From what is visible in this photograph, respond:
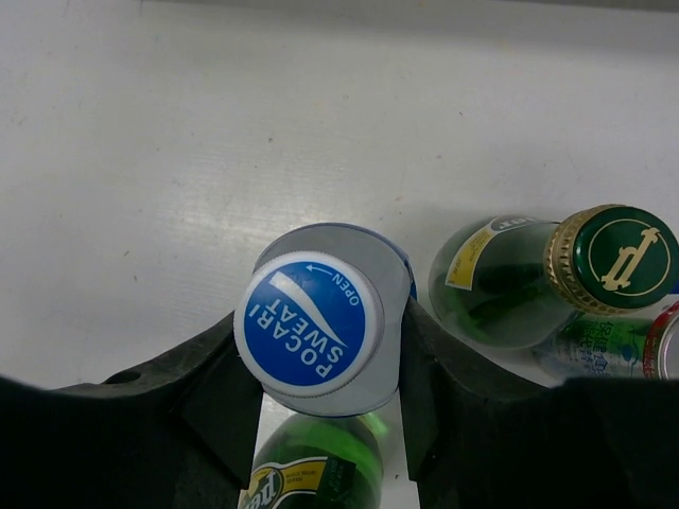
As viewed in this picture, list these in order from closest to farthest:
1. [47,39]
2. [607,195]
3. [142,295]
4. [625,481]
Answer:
[625,481]
[607,195]
[142,295]
[47,39]

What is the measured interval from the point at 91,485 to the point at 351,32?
12.93 inches

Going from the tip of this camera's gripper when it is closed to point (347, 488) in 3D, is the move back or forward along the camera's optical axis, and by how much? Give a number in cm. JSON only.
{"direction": "forward", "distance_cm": 2.6}

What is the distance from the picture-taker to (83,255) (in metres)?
0.31

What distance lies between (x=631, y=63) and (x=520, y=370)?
22.9 centimetres

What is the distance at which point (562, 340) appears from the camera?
0.734ft

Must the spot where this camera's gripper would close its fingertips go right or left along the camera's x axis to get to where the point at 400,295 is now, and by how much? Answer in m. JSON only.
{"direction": "right", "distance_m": 0.022}

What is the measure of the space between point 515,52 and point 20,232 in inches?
15.59

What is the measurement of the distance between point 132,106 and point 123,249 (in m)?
0.11

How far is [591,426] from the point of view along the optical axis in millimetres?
32

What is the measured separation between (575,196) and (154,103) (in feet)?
1.04

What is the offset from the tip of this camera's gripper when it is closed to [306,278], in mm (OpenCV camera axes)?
(-5, -12, -48)

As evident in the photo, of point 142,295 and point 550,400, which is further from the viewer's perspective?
point 142,295

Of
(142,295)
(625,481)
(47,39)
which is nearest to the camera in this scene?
(625,481)

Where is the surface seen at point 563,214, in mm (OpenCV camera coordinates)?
(147, -26, 283)

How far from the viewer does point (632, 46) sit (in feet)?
0.96

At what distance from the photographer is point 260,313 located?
0.10 metres

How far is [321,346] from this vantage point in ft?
0.33

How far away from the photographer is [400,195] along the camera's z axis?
0.29 m

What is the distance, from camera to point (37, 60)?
335 millimetres

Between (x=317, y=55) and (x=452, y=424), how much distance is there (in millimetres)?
308

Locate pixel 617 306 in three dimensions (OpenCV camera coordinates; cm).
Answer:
(6.5, 1.3, 10.0)

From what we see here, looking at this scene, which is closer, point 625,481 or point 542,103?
point 625,481

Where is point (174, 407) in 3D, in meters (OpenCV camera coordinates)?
(-0.028, 0.025, 0.066)

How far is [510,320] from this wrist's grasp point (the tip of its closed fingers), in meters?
0.07

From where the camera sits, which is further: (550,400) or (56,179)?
(56,179)

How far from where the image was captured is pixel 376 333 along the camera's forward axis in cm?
10.1
